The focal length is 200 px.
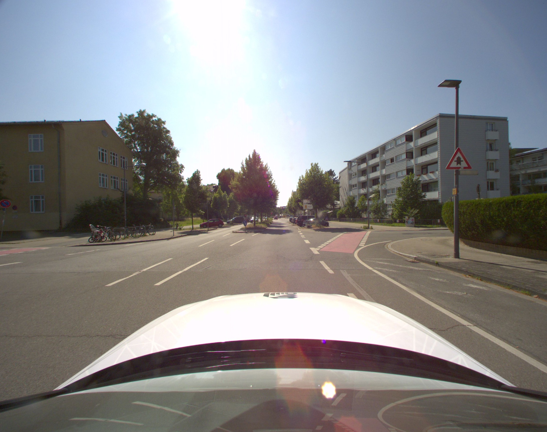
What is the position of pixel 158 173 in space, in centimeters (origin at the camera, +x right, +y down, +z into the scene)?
(-2022, -695, 3488)

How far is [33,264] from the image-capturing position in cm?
725

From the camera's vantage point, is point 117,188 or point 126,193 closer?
point 126,193

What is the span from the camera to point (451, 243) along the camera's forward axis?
382 inches

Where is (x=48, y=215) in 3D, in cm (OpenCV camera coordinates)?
(-2698, 8, 2407)

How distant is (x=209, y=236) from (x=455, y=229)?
15.8 m

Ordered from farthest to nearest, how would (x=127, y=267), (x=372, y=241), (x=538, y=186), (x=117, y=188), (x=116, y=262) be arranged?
(x=538, y=186)
(x=117, y=188)
(x=372, y=241)
(x=116, y=262)
(x=127, y=267)

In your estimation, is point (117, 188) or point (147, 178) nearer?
point (117, 188)

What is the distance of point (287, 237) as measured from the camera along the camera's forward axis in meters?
14.3

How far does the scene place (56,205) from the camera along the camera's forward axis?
946 inches

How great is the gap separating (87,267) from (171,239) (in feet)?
29.7

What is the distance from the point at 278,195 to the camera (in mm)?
27159

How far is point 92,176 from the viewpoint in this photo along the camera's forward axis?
27601 mm

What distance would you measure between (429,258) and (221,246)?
873cm

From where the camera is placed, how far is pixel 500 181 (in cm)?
2826

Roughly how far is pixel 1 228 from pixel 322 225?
126 ft

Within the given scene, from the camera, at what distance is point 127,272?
18.6ft

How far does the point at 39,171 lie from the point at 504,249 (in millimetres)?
40173

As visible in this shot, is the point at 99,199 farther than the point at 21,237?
Yes

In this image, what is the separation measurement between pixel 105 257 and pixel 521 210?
14512mm

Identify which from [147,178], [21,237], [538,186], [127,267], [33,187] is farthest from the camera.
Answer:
[538,186]

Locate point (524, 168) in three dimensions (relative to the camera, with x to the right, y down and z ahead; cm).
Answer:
(5358, -995, 4445)

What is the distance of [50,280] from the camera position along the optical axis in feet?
16.9
